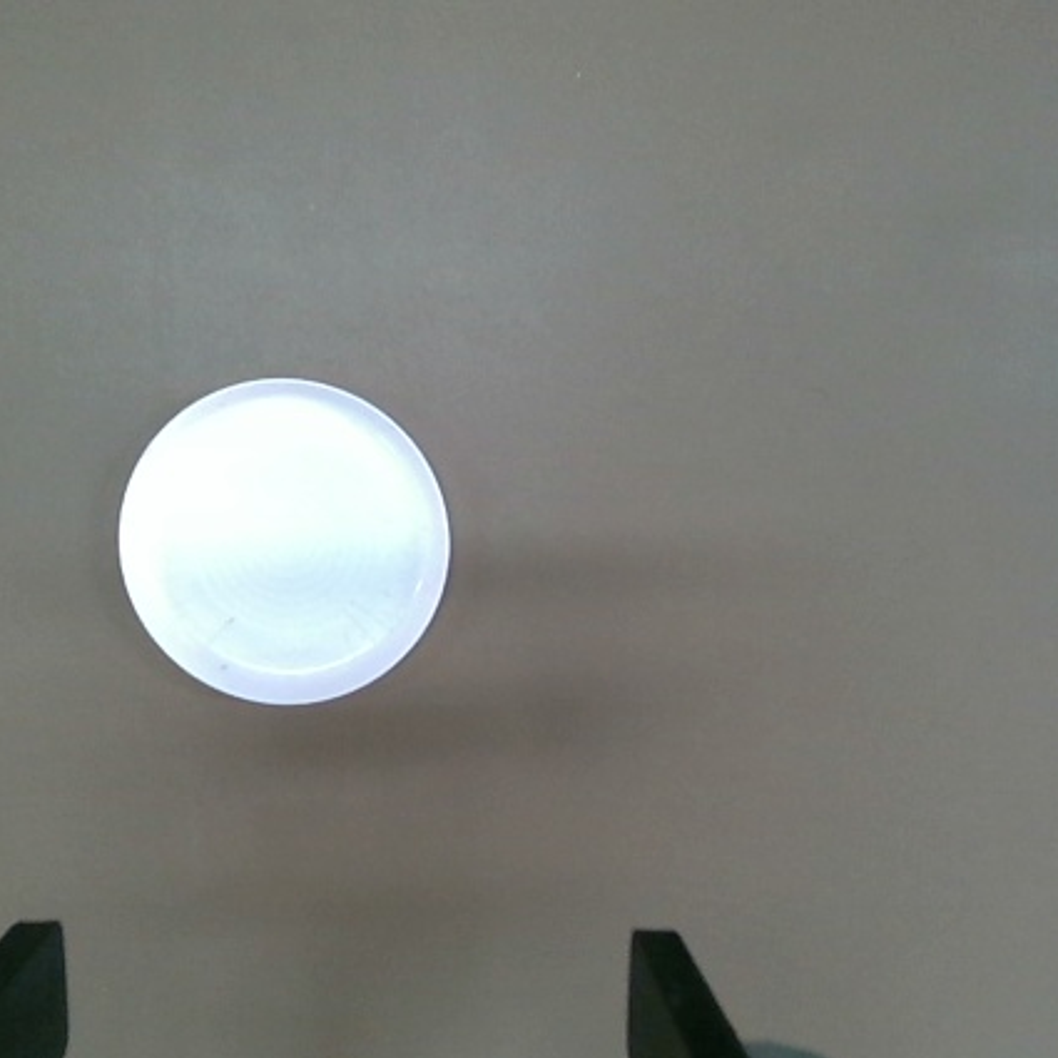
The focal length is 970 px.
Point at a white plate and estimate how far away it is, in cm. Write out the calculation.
Position in the image: (282, 511)
Edges: (120, 541), (449, 541)
Apparent size = 449 - 120 = 329 px
Actual size ≈ 18.5 cm
Depth = focal length × actual size / apparent size = 970 × 18.5 / 329 = 54.5 cm
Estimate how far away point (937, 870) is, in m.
0.617
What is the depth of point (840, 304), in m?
0.548
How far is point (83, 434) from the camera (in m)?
0.542
